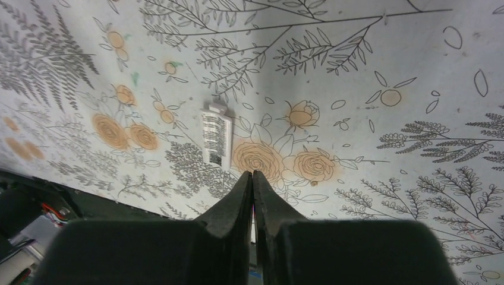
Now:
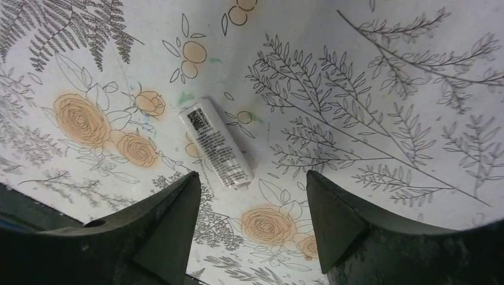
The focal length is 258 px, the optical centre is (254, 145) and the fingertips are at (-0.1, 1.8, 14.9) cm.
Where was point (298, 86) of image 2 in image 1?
[177, 16]
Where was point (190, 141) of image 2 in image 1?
[159, 110]
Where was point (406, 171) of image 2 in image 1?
[316, 31]
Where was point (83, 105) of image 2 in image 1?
[103, 120]
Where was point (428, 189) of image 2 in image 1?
[355, 36]
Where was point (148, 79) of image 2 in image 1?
[112, 77]
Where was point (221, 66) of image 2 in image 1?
[132, 38]
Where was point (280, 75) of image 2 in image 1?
[162, 17]
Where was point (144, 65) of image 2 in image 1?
[105, 68]
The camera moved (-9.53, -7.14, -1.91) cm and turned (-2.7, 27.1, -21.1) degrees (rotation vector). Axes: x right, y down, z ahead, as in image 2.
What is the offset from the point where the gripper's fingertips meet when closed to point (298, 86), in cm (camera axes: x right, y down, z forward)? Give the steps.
Match in image 1: (177, 16)
Lens distortion: small
With the camera's turn undone = (177, 16) rotated by (2.7, -27.1, 21.1) degrees = (86, -87)
Parallax in x = 86 - 298 = -212 px
Pixels from centre = 86 - 254 = -168 px
Depth = (focal length * move right - pixels from centre * move ahead) / parallax = (258 * (-9.53) - (-168) * (-1.91)) / (-212) = (-2458.74 - 320.88) / (-212) = -2779.62 / (-212) = 13.1 cm
Right of the camera = (x - centre x) * depth / focal length = (298 - 254) * 13.1 / 258 = 2.2 cm
Down from the camera = (y - centre y) * depth / focal length = (86 - 145) * 13.1 / 258 = -3.0 cm
Offset = (right, down, depth) - fingertips = (2.2, -3.0, 13.1) - (-0.1, 1.8, 14.9) = (2.3, -4.8, -1.8) cm
If I closed now, would that point be between the fingertips? no
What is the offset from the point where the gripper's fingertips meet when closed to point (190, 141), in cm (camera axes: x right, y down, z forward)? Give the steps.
Match in image 1: (159, 110)
Lens distortion: small
With the camera's turn undone = (159, 110) rotated by (2.7, -27.1, 21.1) degrees = (9, 11)
Parallax in x = 9 - 190 = -181 px
Pixels from centre = 9 - 254 = -245 px
Depth = (focal length * move right - pixels from centre * move ahead) / parallax = (258 * (-9.53) - (-245) * (-1.91)) / (-181) = (-2458.74 - 467.95) / (-181) = -2926.69 / (-181) = 16.2 cm
Right of the camera = (x - centre x) * depth / focal length = (190 - 254) * 16.2 / 258 = -4.0 cm
Down from the camera = (y - centre y) * depth / focal length = (141 - 145) * 16.2 / 258 = -0.3 cm
Offset = (right, down, depth) - fingertips = (-4.0, -0.3, 16.2) - (-0.1, 1.8, 14.9) = (-3.9, -2.1, 1.3) cm
If I closed now, would that point be between the fingertips? no
